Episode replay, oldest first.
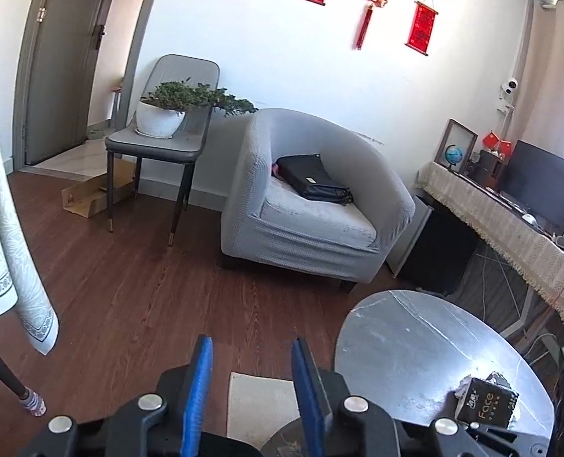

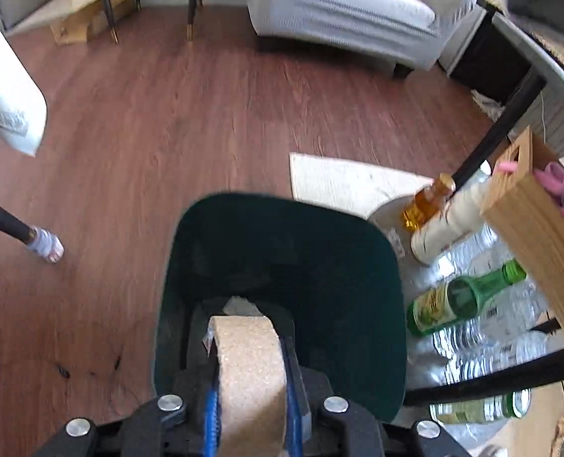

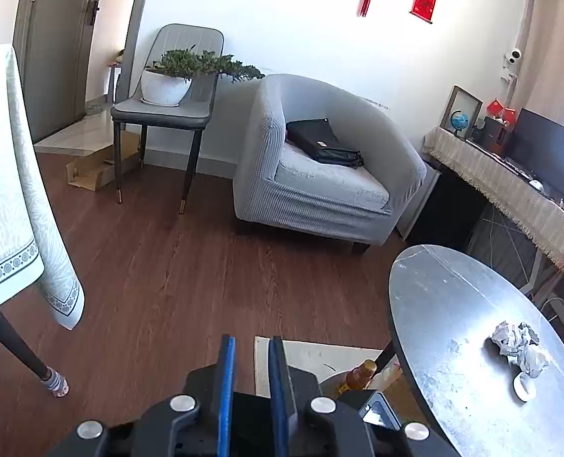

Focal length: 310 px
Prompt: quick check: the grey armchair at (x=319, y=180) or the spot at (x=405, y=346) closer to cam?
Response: The spot at (x=405, y=346)

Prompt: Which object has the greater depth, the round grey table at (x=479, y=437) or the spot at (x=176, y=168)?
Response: The spot at (x=176, y=168)

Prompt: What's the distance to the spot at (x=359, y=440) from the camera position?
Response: Approximately 0.06 metres

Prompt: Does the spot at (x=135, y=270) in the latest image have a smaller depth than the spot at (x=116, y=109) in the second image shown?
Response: No

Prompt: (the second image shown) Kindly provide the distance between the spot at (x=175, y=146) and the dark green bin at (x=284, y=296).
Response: Approximately 0.44 metres

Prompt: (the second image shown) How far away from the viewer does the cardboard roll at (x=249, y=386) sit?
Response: Approximately 0.08 metres

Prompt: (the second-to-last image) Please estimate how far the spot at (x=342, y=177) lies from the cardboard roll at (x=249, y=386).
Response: Approximately 0.69 metres

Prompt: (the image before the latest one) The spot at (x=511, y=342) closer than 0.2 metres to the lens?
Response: No

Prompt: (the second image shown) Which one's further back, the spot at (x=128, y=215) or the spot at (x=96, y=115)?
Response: The spot at (x=96, y=115)

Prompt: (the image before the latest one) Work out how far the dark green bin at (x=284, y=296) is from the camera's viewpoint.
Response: Approximately 0.51 metres

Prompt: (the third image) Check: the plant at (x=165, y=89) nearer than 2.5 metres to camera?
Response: Yes

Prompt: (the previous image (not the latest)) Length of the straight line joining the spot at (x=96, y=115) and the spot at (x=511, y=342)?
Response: Approximately 1.00 metres

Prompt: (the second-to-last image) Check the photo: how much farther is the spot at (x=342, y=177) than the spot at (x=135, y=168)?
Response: Approximately 0.10 metres

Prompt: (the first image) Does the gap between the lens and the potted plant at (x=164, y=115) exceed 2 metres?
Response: No

